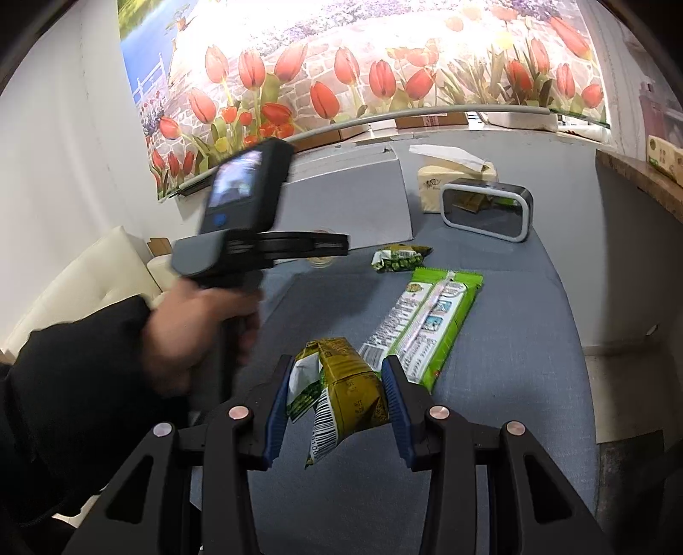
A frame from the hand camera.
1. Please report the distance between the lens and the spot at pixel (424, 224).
392 millimetres
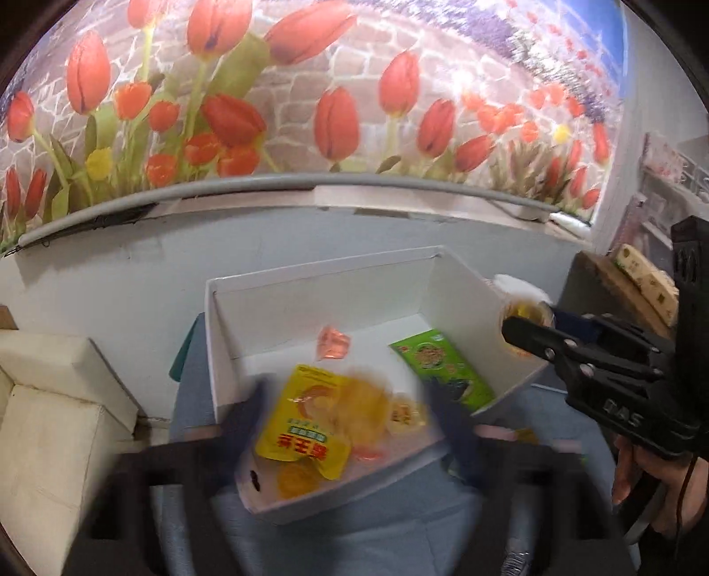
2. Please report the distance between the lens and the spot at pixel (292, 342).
333 millimetres
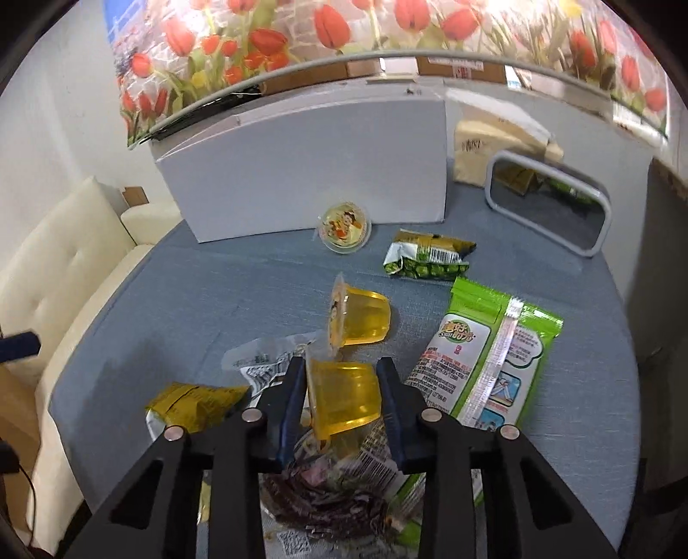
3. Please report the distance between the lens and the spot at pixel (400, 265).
188 millimetres
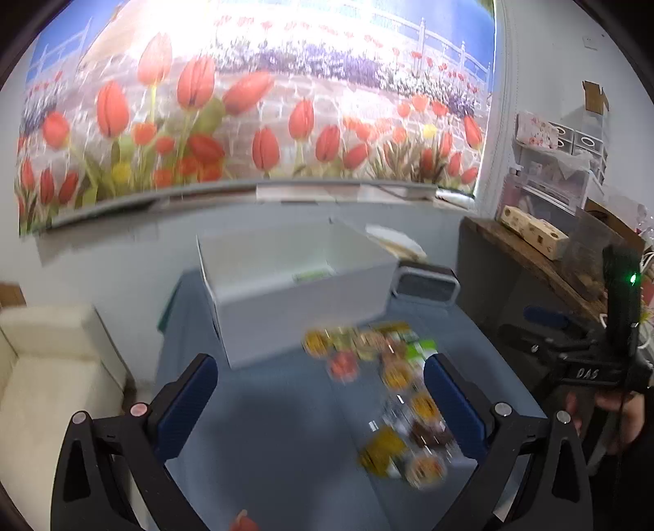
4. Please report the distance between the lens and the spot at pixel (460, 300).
1012 millimetres
